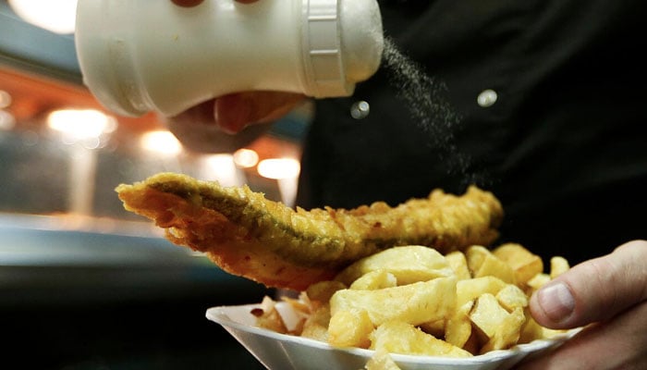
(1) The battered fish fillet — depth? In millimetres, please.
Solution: I'd say 530 millimeters.
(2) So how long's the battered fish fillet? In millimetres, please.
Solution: My estimate is 215 millimeters.
